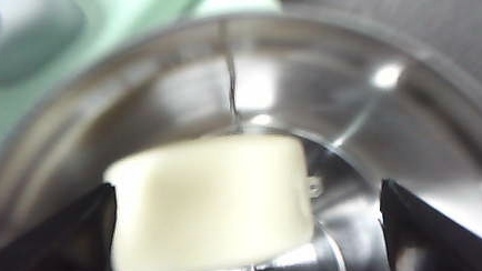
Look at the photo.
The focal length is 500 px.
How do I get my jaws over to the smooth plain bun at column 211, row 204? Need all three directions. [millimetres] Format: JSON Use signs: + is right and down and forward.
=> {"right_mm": -10, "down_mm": 6, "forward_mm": 6}
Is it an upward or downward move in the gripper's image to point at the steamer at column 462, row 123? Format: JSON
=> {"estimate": "up"}
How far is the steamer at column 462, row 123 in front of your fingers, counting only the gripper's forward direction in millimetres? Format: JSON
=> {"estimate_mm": 9}
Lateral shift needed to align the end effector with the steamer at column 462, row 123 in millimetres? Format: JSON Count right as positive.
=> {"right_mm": 53}
